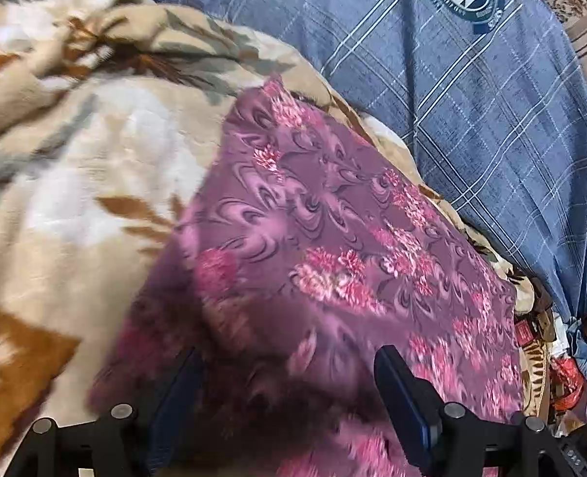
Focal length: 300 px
> distance camera the point at (x=473, y=113)
In centimeters, please.
35.6 cm
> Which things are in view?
A purple floral cloth, a beige leaf-patterned fabric, a blue fabric with pale lines, some other patterned fabric at the right and a dark gripper.
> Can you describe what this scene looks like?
A purple cloth with pink flowers lies in the middle, on top of a beige fabric with a brown leaf pattern. Behind it is a blue fabric with pale lines, and some other patterned fabric shows at the right edge. Two dark gripper fingers reach in from the bottom of the view.
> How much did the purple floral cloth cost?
I can't tell its price from the photo.
